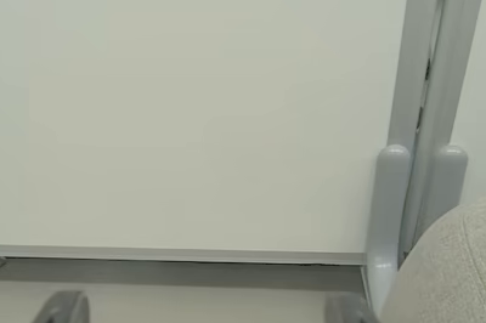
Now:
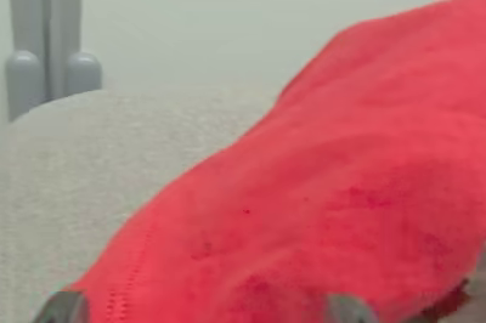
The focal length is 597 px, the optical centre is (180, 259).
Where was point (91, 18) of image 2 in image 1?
[467, 113]
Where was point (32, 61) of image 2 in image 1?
[402, 153]
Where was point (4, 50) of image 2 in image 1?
[378, 145]
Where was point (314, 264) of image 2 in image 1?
out of view
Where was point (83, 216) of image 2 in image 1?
out of view
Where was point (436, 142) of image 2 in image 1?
out of view
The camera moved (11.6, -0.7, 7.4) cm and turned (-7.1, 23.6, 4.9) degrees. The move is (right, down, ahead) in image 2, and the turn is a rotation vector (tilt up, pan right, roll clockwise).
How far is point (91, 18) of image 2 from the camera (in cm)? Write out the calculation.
Same point in image 1: (467, 113)
Lens distortion: small
Without the rotation = (467, 113) rotated by (7.1, -23.6, -4.9) degrees = (192, 37)
Disparity in x = 192 − 91 = 101 px
Pixels from centre = 192 − 180 = 12 px
Depth = (focal length × move right − pixels from centre × move ahead) / disparity = (597 × 11.6 − 12 × 7.4) / 101 = (6925.2 − 88.8) / 101 = 6836.4 / 101 = 67.7 cm
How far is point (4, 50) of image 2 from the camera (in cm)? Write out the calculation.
Same point in image 1: (378, 145)
Lens distortion: small
Without the rotation = (378, 145) rotated by (7.1, -23.6, -4.9) degrees = (114, 66)
Disparity in x = 114 − 4 = 110 px
Pixels from centre = 114 − 180 = -66 px
Depth = (focal length × move right − pixels from centre × move ahead) / disparity = (597 × 11.6 − (-66) × 7.4) / 110 = (6925.2 − (-488.4)) / 110 = 7413.6 / 110 = 67.4 cm
